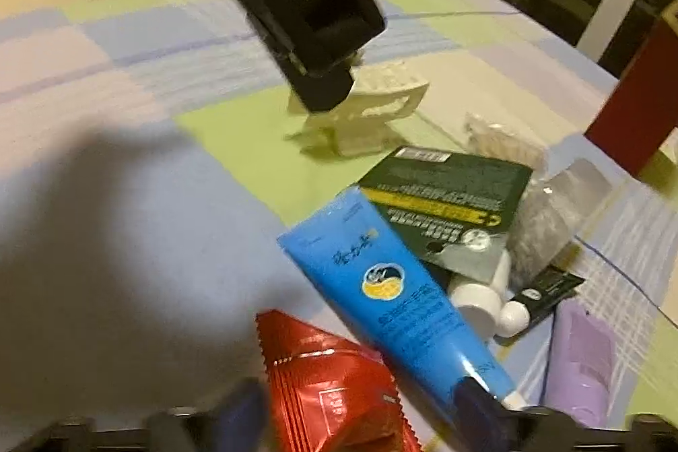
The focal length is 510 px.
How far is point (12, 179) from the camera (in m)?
0.20
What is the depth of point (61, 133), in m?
0.23
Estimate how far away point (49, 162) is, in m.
0.22
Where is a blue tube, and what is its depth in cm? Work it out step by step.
Pixel: (346, 248)
Edges: (367, 337), (435, 282)
Span in the image = √((435 − 367)² + (337 − 282)²) = 87 px
True span ≈ 3.6 cm
Depth = focal length × true span ÷ span in the image = 510 × 3.6 ÷ 87 = 21.1 cm
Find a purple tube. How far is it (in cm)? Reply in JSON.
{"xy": [582, 343], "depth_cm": 22.4}
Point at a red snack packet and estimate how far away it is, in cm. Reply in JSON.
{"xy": [334, 395], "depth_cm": 14.4}
